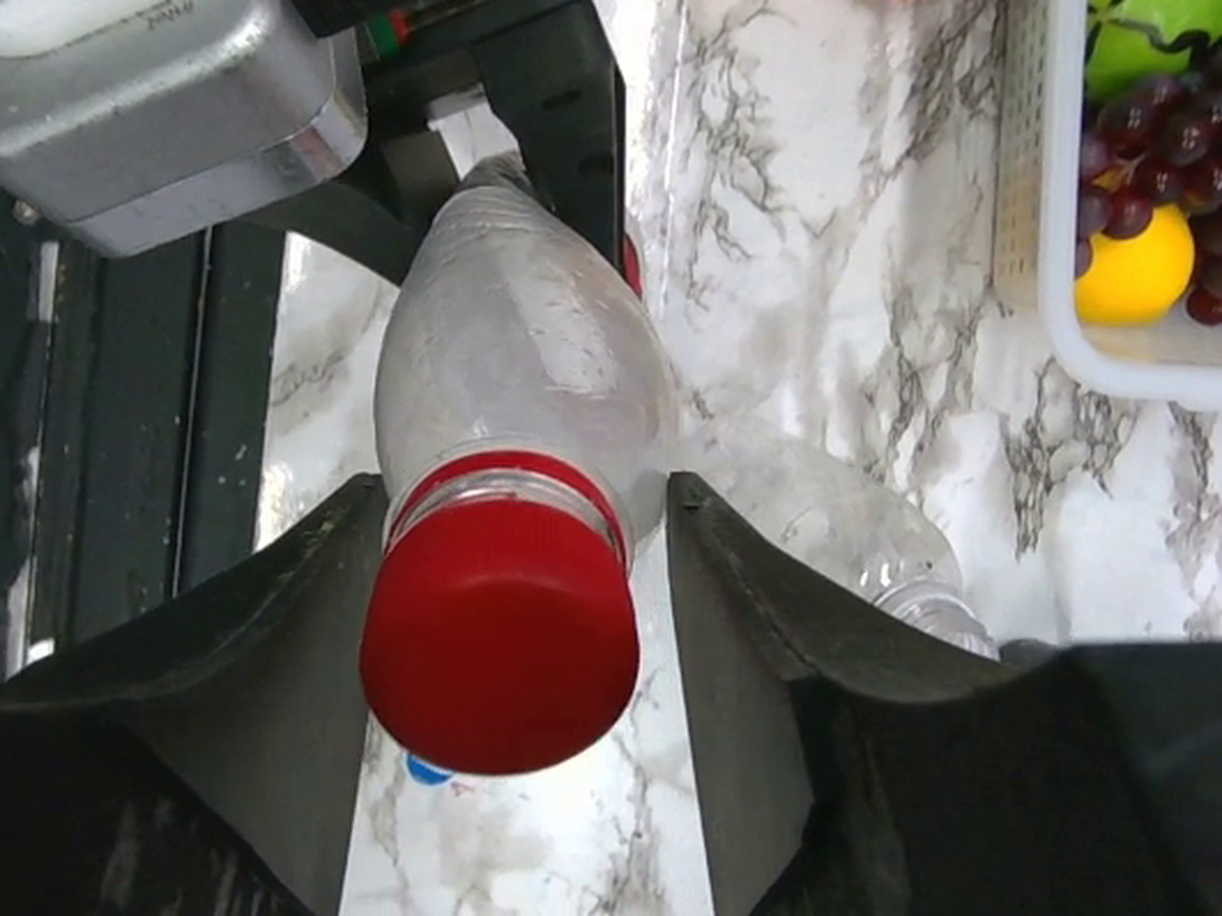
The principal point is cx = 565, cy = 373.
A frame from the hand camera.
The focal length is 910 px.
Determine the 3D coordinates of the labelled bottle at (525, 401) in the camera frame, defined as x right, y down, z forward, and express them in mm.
(-6, 4, 141)
